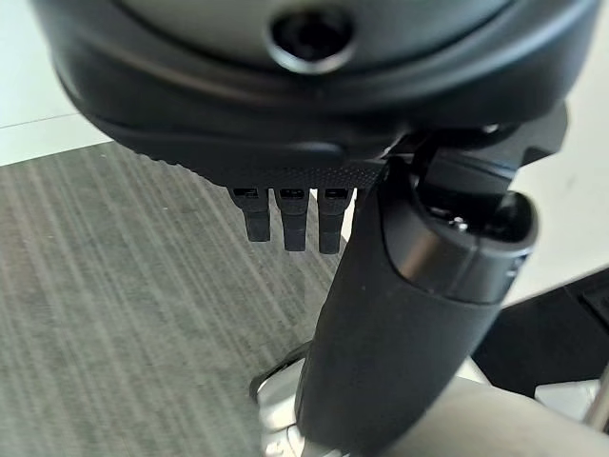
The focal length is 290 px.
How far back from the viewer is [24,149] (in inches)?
24.65

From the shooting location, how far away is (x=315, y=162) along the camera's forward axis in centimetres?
6.7

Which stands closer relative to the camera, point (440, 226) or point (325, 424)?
point (440, 226)

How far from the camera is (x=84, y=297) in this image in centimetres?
54.8

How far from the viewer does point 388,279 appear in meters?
0.07

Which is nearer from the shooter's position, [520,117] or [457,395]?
[520,117]

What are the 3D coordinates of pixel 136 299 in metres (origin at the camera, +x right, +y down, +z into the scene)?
(-0.358, 0.117, 0.570)

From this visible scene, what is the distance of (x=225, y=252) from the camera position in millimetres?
656

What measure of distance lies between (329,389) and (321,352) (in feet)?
0.04

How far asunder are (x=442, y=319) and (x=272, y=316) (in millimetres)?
586

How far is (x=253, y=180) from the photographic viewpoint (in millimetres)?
93

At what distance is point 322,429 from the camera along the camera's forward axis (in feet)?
0.35

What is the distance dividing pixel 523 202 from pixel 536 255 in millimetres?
467

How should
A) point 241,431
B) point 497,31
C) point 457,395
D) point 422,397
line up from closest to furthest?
point 497,31, point 422,397, point 457,395, point 241,431

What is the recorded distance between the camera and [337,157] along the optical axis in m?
0.06

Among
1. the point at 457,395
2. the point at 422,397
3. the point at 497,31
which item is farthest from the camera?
the point at 457,395

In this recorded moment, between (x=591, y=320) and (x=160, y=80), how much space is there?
56.5 centimetres

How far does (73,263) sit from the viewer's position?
1.865 feet

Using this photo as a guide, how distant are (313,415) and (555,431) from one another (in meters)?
0.08

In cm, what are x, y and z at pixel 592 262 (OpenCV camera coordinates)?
(36.9, 3.0, 38.5)

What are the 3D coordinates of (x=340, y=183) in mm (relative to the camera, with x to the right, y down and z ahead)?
(7, -18, 92)

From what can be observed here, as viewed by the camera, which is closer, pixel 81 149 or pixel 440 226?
pixel 440 226

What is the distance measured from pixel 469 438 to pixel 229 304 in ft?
1.88
